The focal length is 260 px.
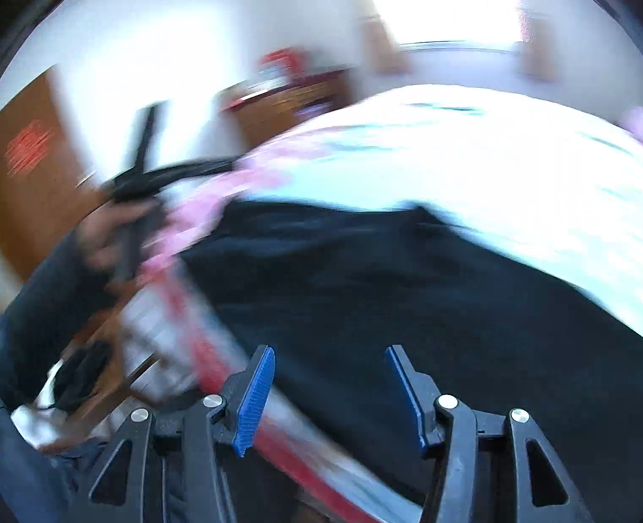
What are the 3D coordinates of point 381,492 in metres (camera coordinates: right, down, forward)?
(0.040, 0.154, 0.120)

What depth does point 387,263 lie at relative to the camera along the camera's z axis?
0.24 meters

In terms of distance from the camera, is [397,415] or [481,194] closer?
[397,415]

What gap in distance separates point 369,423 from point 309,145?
58.8cm

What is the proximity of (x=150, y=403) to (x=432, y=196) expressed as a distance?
0.79 metres

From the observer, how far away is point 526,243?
0.693 ft

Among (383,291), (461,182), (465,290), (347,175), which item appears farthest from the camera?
(347,175)

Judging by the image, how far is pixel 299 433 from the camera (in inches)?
6.68

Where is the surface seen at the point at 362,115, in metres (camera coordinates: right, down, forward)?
(0.118, -0.440, 0.689)

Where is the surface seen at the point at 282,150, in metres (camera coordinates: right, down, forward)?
(-0.097, -0.278, 0.604)

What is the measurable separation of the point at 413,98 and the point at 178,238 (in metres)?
0.99

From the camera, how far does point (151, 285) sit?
0.43 m

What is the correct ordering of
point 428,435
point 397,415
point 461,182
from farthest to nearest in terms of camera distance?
point 461,182
point 397,415
point 428,435

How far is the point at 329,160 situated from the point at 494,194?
33.3cm

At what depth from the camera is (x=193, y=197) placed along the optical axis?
0.59 metres

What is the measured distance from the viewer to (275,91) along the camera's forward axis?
65.20 inches

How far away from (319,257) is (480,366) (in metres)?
0.19

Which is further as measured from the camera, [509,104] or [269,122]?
[269,122]

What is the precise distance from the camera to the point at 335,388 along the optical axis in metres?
0.18

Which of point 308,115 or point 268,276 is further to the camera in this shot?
point 308,115

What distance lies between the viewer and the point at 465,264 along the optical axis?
0.685ft

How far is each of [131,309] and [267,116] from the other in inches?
66.34

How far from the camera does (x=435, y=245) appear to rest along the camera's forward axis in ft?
0.78
